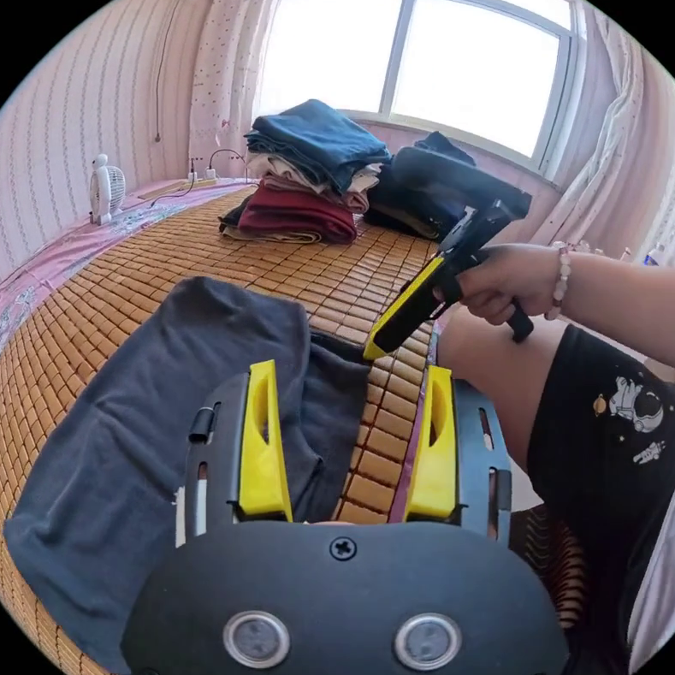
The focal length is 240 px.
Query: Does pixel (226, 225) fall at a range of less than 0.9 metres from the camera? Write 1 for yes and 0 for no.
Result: 1
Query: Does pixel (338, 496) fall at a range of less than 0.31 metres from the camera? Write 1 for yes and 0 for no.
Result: 1
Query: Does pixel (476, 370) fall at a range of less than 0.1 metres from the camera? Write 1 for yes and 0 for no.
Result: 0
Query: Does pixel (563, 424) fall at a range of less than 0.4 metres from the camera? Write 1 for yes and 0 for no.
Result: 1
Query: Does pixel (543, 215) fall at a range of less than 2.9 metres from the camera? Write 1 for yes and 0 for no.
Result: 1
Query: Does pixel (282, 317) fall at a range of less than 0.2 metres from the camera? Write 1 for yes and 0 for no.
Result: 0
